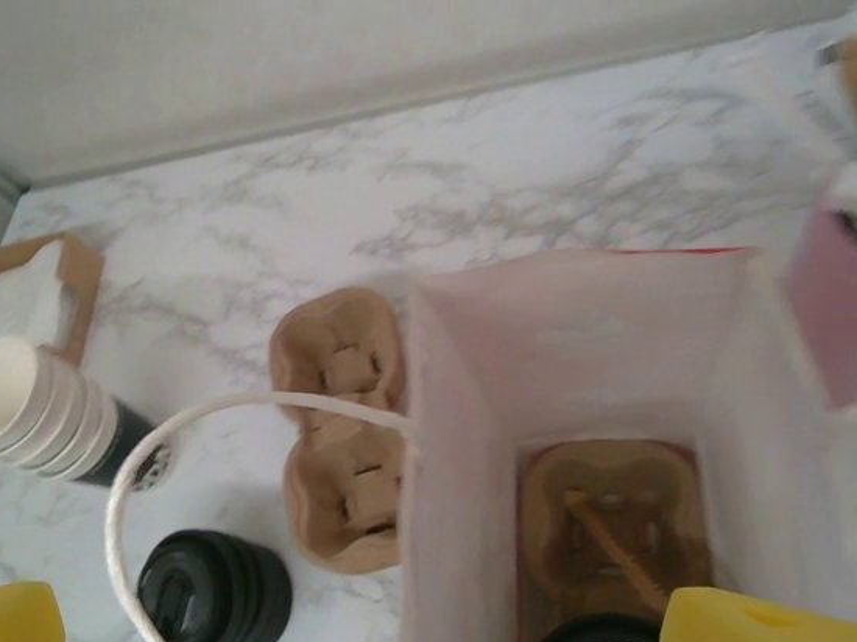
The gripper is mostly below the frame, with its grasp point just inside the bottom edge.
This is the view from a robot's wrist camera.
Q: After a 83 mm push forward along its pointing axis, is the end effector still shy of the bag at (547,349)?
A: yes
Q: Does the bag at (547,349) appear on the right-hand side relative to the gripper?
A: yes
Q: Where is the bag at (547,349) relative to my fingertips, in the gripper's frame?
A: right: 80 mm, then down: 28 mm, then forward: 180 mm
